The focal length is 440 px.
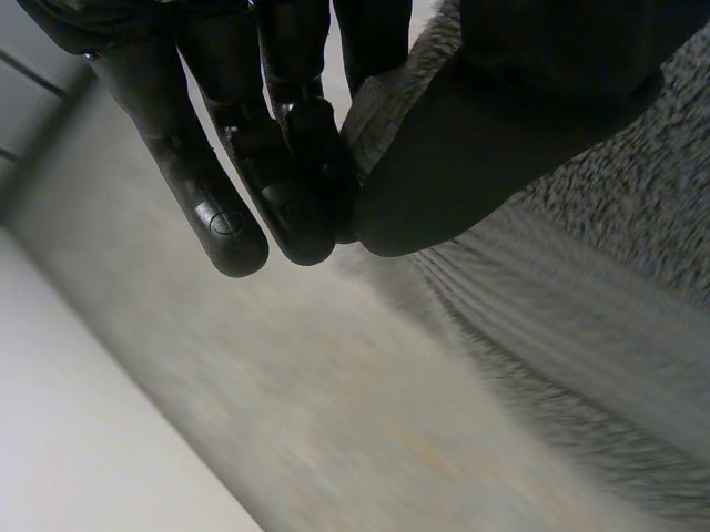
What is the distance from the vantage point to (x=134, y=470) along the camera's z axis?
566 millimetres

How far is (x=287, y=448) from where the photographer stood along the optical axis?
624 mm

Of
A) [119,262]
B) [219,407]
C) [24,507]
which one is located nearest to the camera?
[24,507]

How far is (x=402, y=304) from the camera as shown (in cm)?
62.3

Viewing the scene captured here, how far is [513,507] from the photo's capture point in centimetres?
49.2

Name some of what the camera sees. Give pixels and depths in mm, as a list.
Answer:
- beige floor (333,421): 610 mm

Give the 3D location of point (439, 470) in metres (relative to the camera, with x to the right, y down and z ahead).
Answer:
(0.103, 0.248, 0.535)

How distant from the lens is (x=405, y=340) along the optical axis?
604 mm

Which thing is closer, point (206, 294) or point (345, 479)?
point (345, 479)

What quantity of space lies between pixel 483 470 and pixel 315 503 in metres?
0.23

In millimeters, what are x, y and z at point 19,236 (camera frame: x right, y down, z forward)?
(-833, -82, 1068)

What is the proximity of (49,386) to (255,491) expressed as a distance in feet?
1.12

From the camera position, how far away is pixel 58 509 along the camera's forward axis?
0.46 m

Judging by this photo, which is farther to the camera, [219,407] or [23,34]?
[23,34]

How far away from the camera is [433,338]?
58.9cm

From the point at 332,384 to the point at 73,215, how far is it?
2.590 ft

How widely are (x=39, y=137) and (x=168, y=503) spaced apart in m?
1.10

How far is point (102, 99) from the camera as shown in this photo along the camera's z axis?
1.12m
